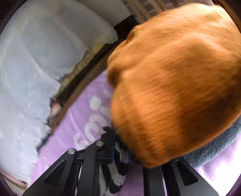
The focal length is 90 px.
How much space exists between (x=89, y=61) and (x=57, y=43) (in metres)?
0.214

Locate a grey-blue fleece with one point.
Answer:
(211, 150)

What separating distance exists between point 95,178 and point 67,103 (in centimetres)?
48.9

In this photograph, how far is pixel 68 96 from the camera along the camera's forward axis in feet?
1.453

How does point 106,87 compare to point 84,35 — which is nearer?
point 106,87

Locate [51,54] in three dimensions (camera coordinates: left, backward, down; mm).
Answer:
(344, -313, -239)

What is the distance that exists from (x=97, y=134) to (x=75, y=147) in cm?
7.6

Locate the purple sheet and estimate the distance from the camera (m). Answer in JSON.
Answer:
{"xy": [84, 120], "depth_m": 0.213}

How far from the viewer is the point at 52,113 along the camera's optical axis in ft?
1.406

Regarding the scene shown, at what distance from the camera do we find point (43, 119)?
38.7 centimetres

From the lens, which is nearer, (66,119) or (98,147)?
(98,147)

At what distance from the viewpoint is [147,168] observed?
50 mm

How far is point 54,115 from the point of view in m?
0.437

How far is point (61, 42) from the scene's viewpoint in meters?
0.321

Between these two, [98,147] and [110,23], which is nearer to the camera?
[98,147]

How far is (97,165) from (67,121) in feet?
0.829

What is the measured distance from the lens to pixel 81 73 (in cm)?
44.7

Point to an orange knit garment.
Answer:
(173, 84)

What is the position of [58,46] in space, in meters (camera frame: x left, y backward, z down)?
(0.314, -0.321, -0.280)

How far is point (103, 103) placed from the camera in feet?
0.694
